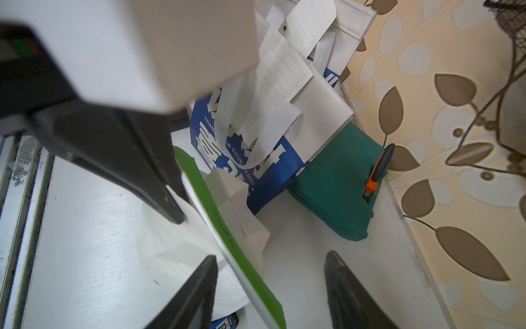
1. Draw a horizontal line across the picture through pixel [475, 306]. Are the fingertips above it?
Yes.
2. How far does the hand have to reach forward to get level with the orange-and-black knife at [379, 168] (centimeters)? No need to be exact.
Still 29 centimetres.
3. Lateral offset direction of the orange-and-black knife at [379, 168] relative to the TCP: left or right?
Looks like right.
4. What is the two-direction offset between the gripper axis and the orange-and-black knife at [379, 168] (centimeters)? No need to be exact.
The gripper should go 24 centimetres right and 10 centimetres down.
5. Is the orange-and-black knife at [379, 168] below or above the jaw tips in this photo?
In the photo, the orange-and-black knife at [379, 168] is above the jaw tips.
